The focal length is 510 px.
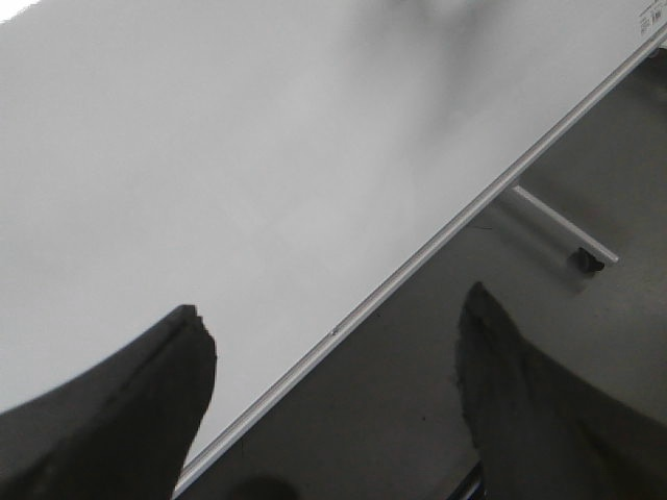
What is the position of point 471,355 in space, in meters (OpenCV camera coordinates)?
(0.029, 0.027, 0.108)

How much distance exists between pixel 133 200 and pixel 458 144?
11.99 inches

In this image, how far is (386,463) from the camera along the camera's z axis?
106.9cm

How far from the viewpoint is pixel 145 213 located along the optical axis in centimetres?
35.6

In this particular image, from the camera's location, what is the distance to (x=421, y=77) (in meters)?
0.452

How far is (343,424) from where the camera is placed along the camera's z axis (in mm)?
1112

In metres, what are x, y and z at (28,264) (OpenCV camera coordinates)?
(-0.193, 0.024, 0.326)

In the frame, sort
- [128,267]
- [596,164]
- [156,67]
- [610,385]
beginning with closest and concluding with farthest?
[156,67] < [128,267] < [610,385] < [596,164]

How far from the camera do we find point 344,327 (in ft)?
1.602

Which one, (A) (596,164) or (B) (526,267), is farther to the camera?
(A) (596,164)

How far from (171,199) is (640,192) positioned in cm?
132.7

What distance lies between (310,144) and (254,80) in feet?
0.223

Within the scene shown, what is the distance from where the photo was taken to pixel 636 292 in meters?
1.215

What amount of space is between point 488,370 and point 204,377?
0.195 ft

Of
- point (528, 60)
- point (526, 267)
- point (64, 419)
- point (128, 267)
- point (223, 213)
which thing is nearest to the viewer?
point (64, 419)

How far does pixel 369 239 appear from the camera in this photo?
1.558 feet

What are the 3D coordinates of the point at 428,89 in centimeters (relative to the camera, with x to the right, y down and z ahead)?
(8.5, -12.4, 46.0)

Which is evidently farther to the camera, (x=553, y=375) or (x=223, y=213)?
(x=223, y=213)

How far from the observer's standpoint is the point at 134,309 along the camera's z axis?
372mm

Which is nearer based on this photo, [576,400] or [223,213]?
[576,400]

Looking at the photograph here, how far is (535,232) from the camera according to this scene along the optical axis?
51.20 inches

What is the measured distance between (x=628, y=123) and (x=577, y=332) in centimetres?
64.3

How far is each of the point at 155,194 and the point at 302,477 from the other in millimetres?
898
